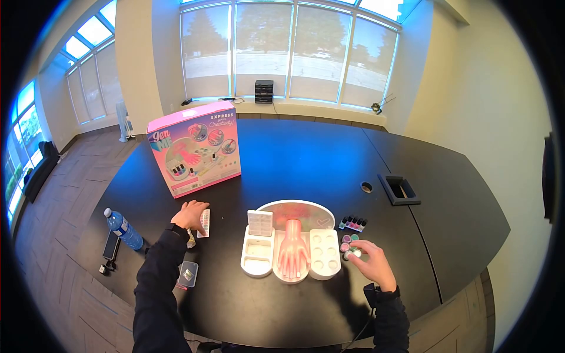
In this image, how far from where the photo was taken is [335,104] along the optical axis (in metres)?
2.70

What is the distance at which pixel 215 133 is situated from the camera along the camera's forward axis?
1.888 feet

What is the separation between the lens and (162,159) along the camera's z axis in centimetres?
50.9

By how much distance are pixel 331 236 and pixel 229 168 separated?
455 millimetres

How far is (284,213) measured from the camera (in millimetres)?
591

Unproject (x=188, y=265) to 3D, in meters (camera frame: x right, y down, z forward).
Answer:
(-0.283, 0.268, 0.456)

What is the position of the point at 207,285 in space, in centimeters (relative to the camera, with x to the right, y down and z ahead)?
(-21.4, 31.3, 43.0)

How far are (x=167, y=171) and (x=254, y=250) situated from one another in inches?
15.94

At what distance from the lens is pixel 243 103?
7.898ft

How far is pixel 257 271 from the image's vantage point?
0.46 meters

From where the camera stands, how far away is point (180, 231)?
40.4cm

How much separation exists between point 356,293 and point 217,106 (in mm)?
754

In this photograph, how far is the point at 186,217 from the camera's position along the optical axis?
1.429 feet

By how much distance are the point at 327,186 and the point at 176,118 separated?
0.67 meters

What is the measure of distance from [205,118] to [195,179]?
0.789 feet

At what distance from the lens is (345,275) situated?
481 millimetres

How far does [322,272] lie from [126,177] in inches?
40.37

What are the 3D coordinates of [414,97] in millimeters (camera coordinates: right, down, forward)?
(1859, -1115, 1826)
